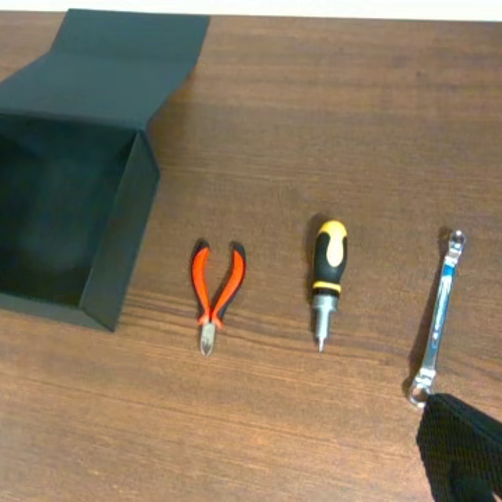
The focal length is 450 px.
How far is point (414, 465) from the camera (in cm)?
36.6
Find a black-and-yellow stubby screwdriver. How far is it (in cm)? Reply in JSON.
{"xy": [331, 253], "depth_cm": 41.2}
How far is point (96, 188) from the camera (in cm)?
50.5
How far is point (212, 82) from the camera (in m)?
0.547
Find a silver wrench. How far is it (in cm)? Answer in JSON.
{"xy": [420, 385], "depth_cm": 38.5}
